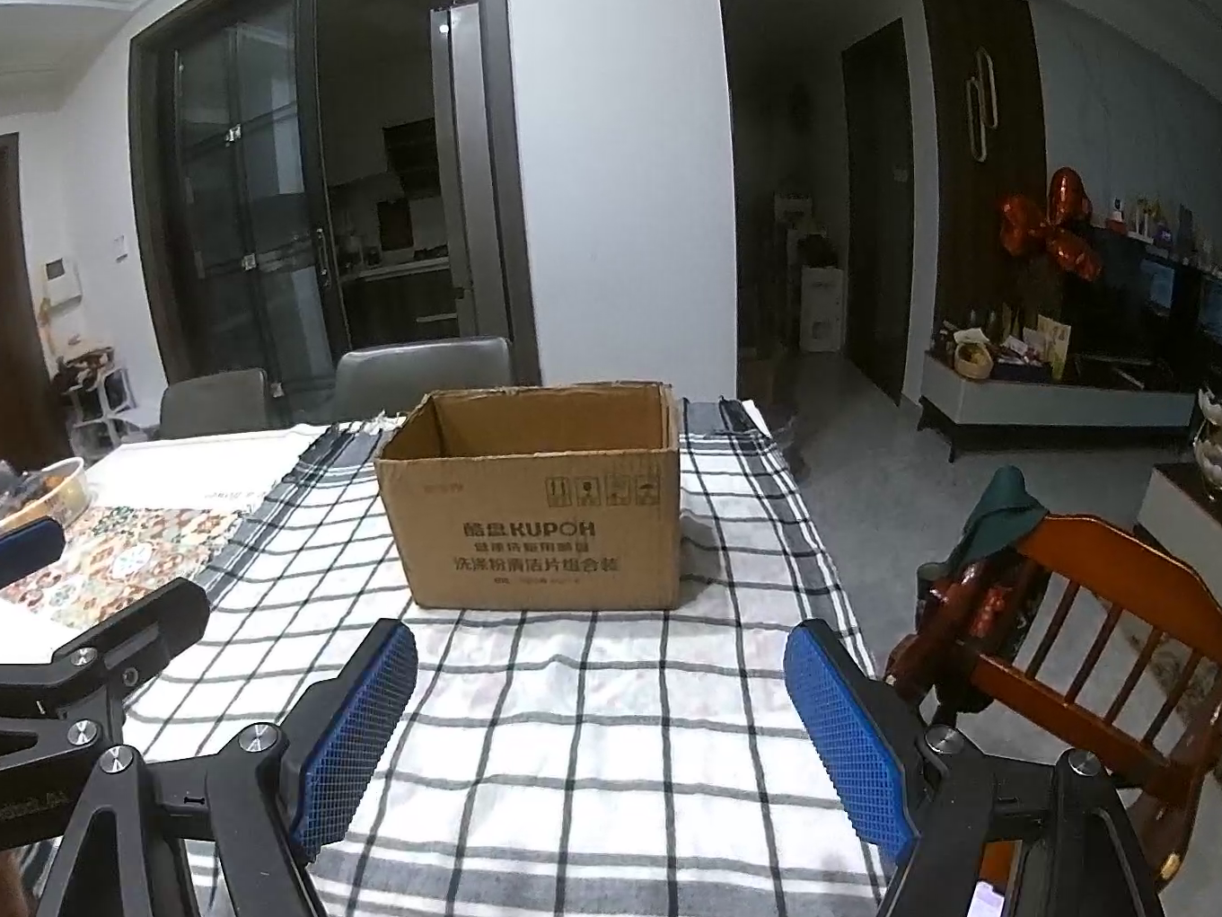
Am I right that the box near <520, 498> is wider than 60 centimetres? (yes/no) No
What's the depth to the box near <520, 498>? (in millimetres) 406 millimetres
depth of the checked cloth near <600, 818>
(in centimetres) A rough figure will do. 29 centimetres
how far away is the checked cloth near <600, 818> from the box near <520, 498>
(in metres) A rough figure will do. 0.23 metres
